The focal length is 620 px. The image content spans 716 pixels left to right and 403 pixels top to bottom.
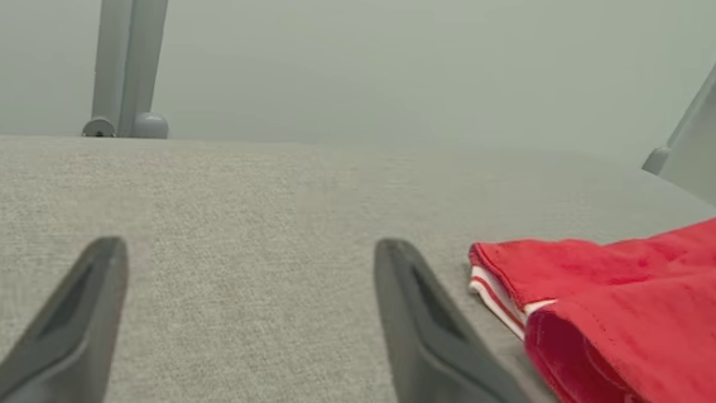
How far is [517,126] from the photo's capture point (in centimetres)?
93.1

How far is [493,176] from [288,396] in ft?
0.957

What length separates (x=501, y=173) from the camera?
1.554ft

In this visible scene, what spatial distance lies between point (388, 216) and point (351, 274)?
0.235ft

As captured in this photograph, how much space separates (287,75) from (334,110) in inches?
3.26

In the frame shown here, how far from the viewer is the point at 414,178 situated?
1.360 feet

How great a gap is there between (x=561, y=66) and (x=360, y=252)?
68.6 centimetres

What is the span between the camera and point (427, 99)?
814 millimetres

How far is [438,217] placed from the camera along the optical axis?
0.372 meters

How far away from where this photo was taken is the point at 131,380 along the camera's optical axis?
0.190 m

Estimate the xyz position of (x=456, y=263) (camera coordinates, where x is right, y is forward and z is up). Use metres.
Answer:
(0.049, 0.329, -0.032)

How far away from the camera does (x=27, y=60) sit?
0.542 meters

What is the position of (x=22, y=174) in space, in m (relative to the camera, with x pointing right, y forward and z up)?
(-0.156, 0.267, 0.013)

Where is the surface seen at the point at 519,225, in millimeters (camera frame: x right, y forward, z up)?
(96, 400, -15)

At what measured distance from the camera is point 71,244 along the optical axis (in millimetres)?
236

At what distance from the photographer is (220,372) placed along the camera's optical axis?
0.679ft
